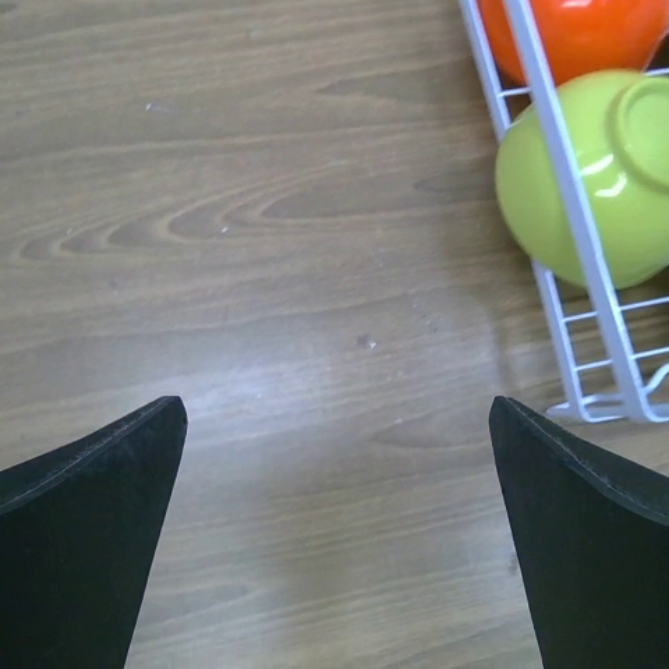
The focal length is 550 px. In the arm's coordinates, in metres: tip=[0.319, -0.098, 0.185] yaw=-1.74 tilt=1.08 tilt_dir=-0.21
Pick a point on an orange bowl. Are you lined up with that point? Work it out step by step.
Orange bowl: at (588, 35)
Going straight down, the gripper lands at: (329, 433)
Gap right in the picture ~ 0.131 m
Gap up in the picture ~ 0.197 m
Picture right, in the arm's axes = (cos(yaw), sin(yaw)) = (cos(-1.74), sin(-1.74)) = (-0.168, -0.986)
Picture up, in the arm's axes = (-sin(yaw), cos(yaw)) = (0.986, -0.168)
Move = gap right * picture right + gap up * picture up = 0.131 * (-0.168, -0.986) + 0.197 * (0.986, -0.168) = (0.172, -0.162) m
Target = tip + move = (0.319, -0.098) + (0.172, -0.162) = (0.491, -0.260) m
Distance to move = sqrt(0.172**2 + (-0.162)**2) = 0.236 m
Lined up (within 0.02 m)? 0.236 >= 0.02, so no
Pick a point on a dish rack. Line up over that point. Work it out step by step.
Dish rack: at (629, 396)
Going straight down, the gripper lands at: (329, 433)
Gap right in the picture ~ 0.122 m
Gap up in the picture ~ 0.011 m
Picture right, in the arm's axes = (cos(yaw), sin(yaw)) = (cos(-1.74), sin(-1.74)) = (-0.168, -0.986)
Picture up, in the arm's axes = (-sin(yaw), cos(yaw)) = (0.986, -0.168)
Move = gap right * picture right + gap up * picture up = 0.122 * (-0.168, -0.986) + 0.011 * (0.986, -0.168) = (-0.010, -0.122) m
Target = tip + move = (0.319, -0.098) + (-0.010, -0.122) = (0.309, -0.220) m
Distance to move = sqrt((-0.010)**2 + (-0.122)**2) = 0.122 m
Lined up before moving (within 0.02 m)? 0.122 >= 0.02, so no
